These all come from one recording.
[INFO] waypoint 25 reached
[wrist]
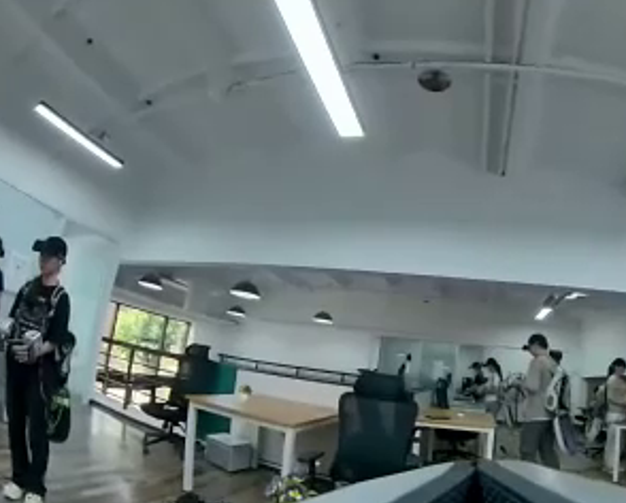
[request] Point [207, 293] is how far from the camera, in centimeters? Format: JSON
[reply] {"answer_cm": 648}
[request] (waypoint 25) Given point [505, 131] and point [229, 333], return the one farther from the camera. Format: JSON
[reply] {"answer": "point [229, 333]"}
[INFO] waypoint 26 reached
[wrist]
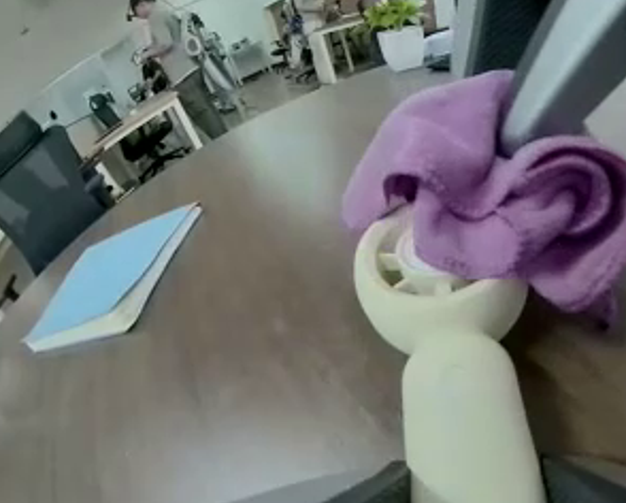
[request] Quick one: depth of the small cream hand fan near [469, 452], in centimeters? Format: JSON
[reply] {"answer_cm": 7}
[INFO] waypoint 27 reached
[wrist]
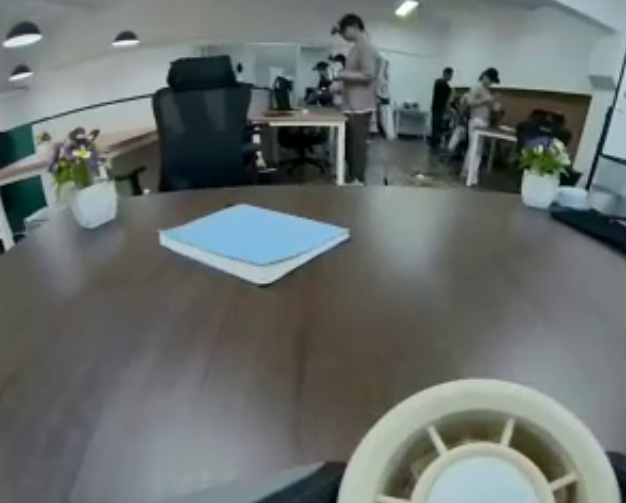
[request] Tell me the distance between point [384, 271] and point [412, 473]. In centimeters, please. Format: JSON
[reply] {"answer_cm": 29}
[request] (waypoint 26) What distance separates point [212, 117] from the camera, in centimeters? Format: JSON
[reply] {"answer_cm": 359}
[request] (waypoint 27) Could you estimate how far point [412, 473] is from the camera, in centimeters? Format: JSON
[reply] {"answer_cm": 7}
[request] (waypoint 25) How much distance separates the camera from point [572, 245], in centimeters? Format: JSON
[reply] {"answer_cm": 239}
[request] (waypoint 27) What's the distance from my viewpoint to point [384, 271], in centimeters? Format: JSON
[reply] {"answer_cm": 35}
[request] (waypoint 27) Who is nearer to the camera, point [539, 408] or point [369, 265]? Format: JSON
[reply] {"answer": "point [539, 408]"}
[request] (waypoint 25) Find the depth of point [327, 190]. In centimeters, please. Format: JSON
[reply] {"answer_cm": 386}
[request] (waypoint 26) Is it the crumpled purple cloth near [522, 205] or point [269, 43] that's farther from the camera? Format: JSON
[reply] {"answer": "point [269, 43]"}
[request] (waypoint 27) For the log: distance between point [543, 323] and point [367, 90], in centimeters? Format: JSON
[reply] {"answer_cm": 321}
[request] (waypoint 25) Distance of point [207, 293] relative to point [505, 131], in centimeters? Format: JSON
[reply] {"answer_cm": 569}
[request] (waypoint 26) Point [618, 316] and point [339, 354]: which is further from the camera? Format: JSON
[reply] {"answer": "point [339, 354]"}
